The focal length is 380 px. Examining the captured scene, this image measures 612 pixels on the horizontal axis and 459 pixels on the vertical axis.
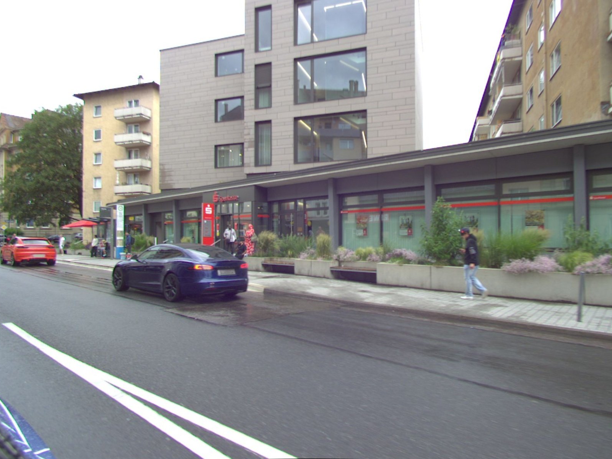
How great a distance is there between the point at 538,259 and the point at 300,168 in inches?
583

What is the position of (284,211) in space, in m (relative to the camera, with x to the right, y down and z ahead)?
(-1.28, -1.02, 22.35)

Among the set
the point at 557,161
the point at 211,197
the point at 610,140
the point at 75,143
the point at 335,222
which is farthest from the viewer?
the point at 75,143

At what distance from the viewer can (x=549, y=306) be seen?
863 centimetres

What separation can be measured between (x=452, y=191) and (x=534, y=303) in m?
7.43

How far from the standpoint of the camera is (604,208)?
12.2 metres

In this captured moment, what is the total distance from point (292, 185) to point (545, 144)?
40.3 ft

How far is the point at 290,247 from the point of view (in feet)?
54.4

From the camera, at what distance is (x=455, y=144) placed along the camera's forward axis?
587 inches

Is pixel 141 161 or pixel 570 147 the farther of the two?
pixel 141 161

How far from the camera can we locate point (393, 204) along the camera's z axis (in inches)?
673

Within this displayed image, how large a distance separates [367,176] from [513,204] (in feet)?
20.5

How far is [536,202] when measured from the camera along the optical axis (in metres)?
13.4

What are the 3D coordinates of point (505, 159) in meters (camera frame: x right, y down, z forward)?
(7.28, -2.49, 13.80)

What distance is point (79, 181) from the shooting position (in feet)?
165

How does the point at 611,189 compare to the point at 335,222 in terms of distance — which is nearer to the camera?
the point at 611,189

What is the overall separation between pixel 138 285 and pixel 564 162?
13.9 meters

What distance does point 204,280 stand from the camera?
8.72 m

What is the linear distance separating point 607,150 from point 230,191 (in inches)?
717

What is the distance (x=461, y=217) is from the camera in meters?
12.2

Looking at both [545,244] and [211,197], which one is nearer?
[545,244]

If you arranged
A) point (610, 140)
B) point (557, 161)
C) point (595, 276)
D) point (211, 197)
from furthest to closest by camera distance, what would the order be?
1. point (211, 197)
2. point (557, 161)
3. point (610, 140)
4. point (595, 276)

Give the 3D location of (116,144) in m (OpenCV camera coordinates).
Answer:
(-20.74, -9.05, 42.14)
